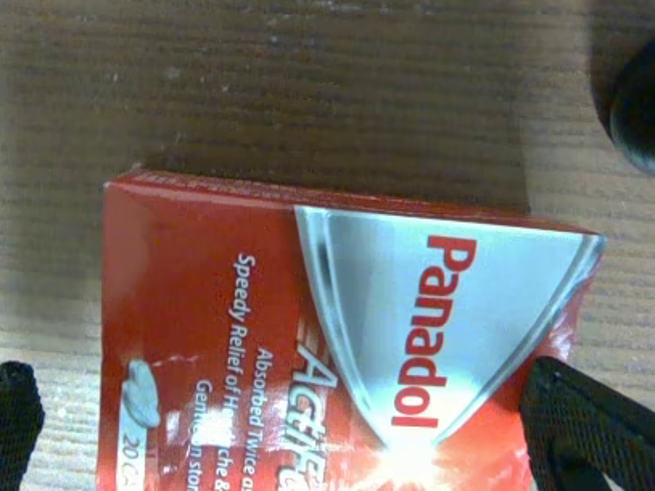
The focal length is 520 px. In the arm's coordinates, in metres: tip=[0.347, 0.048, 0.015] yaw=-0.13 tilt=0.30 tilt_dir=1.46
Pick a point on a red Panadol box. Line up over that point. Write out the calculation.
Red Panadol box: pixel (330, 321)
Where the gripper would land: (262, 387)
Gap right in the image ≈ 0.011 m
Gap up in the image ≈ 0.013 m
Image right, in the arm's axes = (cos(yaw), sin(yaw)) = (cos(-0.13), sin(-0.13)) = (0.992, -0.130)
Image up, in the arm's axes = (-sin(yaw), cos(yaw)) = (0.130, 0.992)
Move = gap right · image right + gap up · image up = 0.011 · (0.992, -0.130) + 0.013 · (0.130, 0.992) = (0.013, 0.011) m
New position = tip + move = (0.347, 0.048) + (0.013, 0.011) = (0.360, 0.059) m
Distance to move = √(0.013² + 0.011²) = 0.017 m
Lined up before the move (within 0.02 m)? 0.017 < 0.02, so yes
